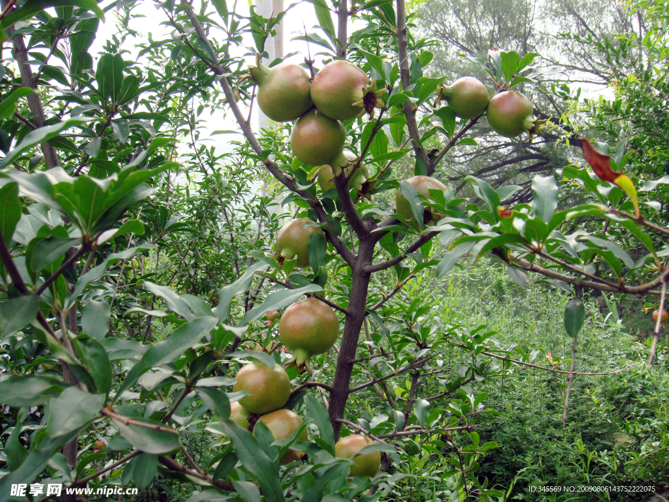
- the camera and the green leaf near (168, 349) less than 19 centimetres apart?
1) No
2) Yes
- 1
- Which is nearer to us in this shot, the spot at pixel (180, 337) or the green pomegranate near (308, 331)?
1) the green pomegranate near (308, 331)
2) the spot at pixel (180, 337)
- 2
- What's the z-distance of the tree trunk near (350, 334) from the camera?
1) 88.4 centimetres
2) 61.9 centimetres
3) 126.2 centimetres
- 2
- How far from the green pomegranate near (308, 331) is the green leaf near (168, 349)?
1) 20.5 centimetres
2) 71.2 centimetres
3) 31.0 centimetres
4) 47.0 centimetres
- 1
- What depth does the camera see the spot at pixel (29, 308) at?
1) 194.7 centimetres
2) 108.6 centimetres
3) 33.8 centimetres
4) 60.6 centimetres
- 3
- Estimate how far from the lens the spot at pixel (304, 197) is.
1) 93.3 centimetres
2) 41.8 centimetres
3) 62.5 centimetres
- 3
